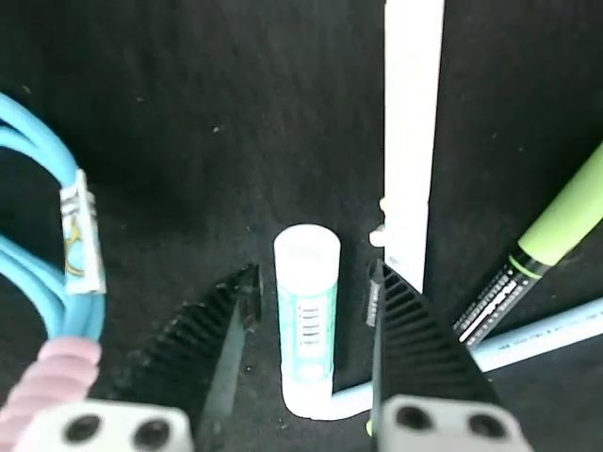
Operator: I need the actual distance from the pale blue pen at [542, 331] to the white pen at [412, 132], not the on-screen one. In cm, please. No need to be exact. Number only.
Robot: 10
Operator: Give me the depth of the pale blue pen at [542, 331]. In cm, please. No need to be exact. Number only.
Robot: 16
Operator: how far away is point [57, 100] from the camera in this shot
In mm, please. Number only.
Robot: 117
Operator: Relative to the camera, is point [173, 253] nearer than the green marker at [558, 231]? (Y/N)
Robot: N
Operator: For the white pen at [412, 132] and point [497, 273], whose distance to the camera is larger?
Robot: point [497, 273]
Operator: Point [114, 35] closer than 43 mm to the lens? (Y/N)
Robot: N
